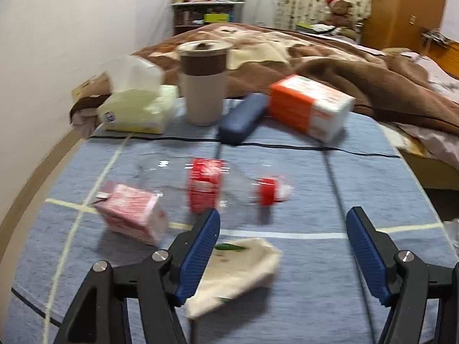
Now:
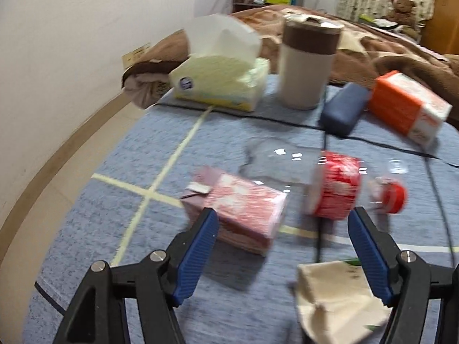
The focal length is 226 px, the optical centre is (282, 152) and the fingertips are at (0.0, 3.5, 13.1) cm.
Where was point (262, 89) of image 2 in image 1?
[171, 112]
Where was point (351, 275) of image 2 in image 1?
[220, 258]
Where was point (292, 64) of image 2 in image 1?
[190, 87]
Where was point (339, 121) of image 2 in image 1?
[232, 131]
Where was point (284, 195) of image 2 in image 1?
[156, 195]
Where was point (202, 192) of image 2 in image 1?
[104, 197]
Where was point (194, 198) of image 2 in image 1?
[100, 203]
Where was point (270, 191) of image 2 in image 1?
[146, 193]
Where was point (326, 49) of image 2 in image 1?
[215, 69]
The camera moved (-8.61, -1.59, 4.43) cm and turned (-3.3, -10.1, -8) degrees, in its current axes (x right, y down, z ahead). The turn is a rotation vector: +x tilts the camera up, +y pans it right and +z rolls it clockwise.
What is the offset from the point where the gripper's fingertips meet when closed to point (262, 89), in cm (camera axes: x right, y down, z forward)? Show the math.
Match in image 1: (171, 112)
Lens distortion: too large to triangulate
Depth ~ 33.1 cm
Right of the camera ~ -3.0 cm
Down from the camera ~ -9.6 cm
Offset = (right, down, depth) - fingertips = (-3.0, -9.6, 33.1) - (0.0, 3.5, 13.1) = (-3.0, -13.1, 20.0) cm
Would closing now pinch that exact spot? no
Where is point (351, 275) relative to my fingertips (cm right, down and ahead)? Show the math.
Match in image 1: (220, 258)
Lens distortion: too large to triangulate
Depth ~ 14.5 cm
Right of the camera ~ 5.1 cm
Down from the camera ~ 9.1 cm
Offset = (right, down, depth) - fingertips = (5.1, 9.1, 14.5) - (0.0, 3.5, 13.1) = (5.1, 5.6, 1.4) cm
Would closing now pinch that exact spot? no
